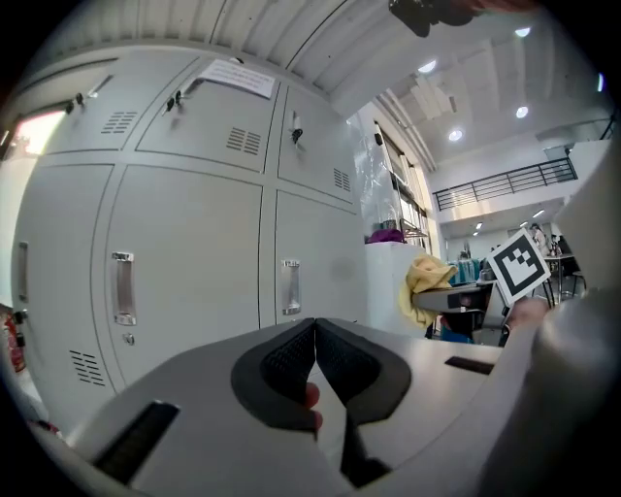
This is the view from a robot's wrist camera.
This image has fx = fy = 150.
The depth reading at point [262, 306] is 0.241 meters.
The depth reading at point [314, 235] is 0.328 meters.
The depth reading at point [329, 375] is 0.082 meters.
